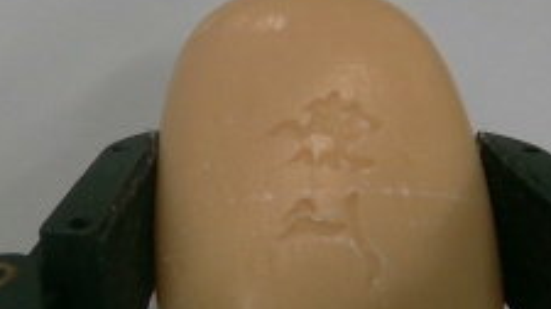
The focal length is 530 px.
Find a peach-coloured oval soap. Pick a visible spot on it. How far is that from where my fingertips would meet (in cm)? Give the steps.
Where the fingertips would meet: pixel (307, 175), depth ~ 11.4 cm
Peach-coloured oval soap: pixel (329, 268), depth ~ 7.4 cm
Ahead = object depth - fingertip depth = 7.4 - 11.4 = -4.0 cm
Right of the fingertips ~ 0.0 cm
Down from the fingertips ~ 1.0 cm
Total distance = sqrt(ahead**2 + right**2 + down**2) = sqrt((-4.0)**2 + 0.0**2 + 1.0**2) = 4.1 cm
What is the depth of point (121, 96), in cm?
15.2
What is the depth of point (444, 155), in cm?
8.5
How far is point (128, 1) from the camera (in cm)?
16.8
